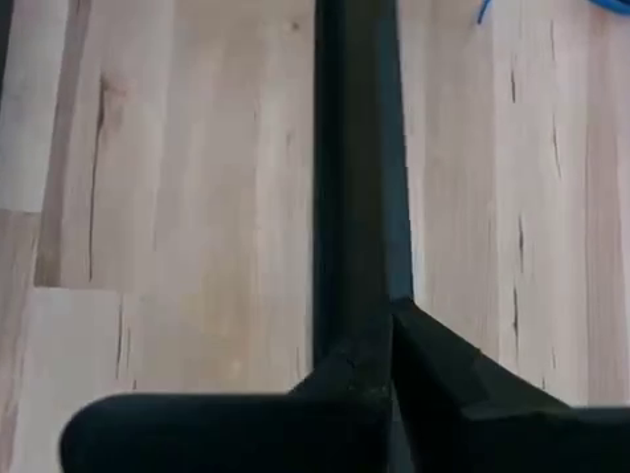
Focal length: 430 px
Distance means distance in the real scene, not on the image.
[INFO] the spot at pixel <185, 88> distance from the spot at pixel <545, 261>: 0.212 m.
[INFO] depth reading for the spot at pixel <482, 194>: 0.231 m.
[INFO] farthest of the spot at pixel <545, 261> and the spot at pixel <103, 202>: The spot at pixel <545, 261>.
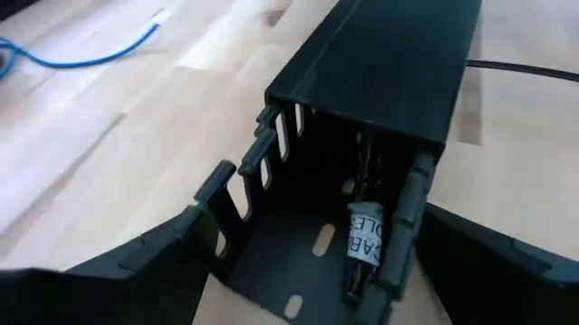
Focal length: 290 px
[INFO] the spot at pixel <175, 79> distance from the spot at pixel <521, 283>: 0.185 m.
[INFO] depth reading for the spot at pixel <5, 206>: 0.135 m.
[INFO] farthest of the spot at pixel <175, 79> and the spot at pixel <346, 98>: The spot at pixel <175, 79>.
